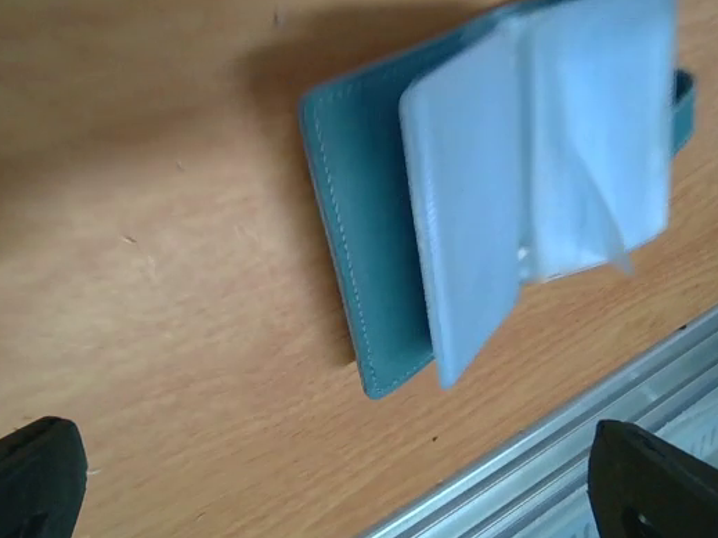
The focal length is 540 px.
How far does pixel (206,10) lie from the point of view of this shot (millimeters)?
About 123 millimeters.
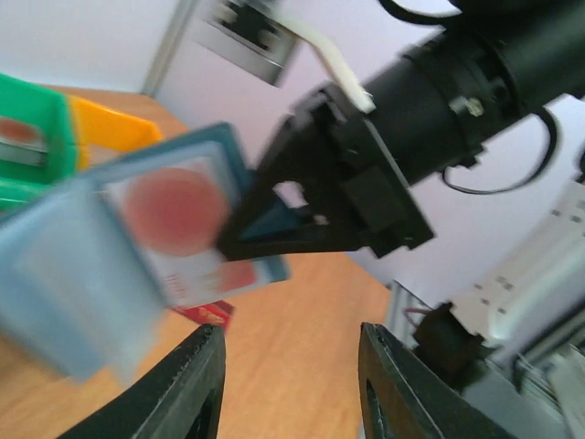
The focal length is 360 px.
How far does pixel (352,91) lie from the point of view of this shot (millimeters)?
About 145 millimeters.
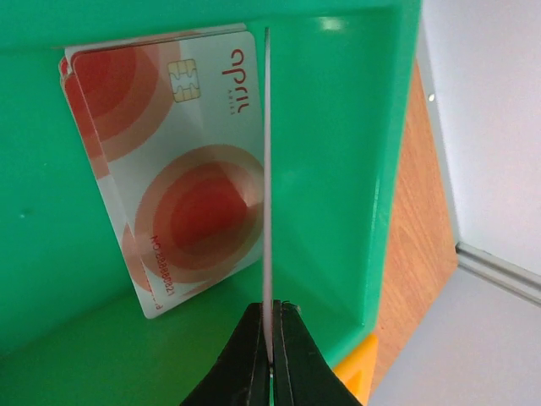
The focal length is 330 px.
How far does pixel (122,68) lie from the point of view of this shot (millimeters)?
About 84 millimeters.
